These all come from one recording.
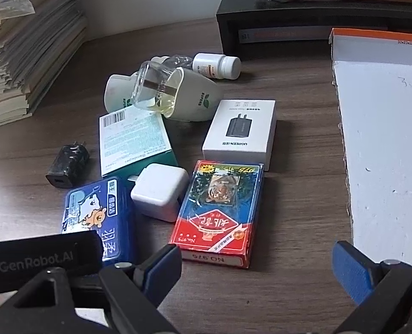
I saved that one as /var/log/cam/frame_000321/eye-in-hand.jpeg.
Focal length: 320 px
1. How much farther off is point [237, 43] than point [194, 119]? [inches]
5 inches
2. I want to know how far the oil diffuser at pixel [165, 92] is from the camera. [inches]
12 inches
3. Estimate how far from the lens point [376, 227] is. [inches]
8 inches
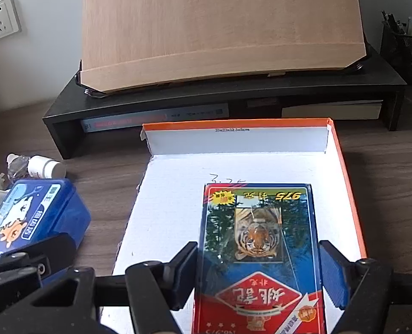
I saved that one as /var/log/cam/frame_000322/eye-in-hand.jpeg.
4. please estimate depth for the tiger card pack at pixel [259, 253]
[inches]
5 inches
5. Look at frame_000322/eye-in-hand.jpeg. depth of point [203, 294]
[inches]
5 inches
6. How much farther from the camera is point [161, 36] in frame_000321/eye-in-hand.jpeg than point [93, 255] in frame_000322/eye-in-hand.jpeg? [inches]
10 inches
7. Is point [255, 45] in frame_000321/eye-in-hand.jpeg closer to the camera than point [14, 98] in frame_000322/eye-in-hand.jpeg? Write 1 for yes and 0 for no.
1
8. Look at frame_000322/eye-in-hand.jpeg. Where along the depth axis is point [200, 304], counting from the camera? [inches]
4 inches
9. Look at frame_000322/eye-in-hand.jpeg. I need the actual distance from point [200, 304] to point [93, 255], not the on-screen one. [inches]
9 inches
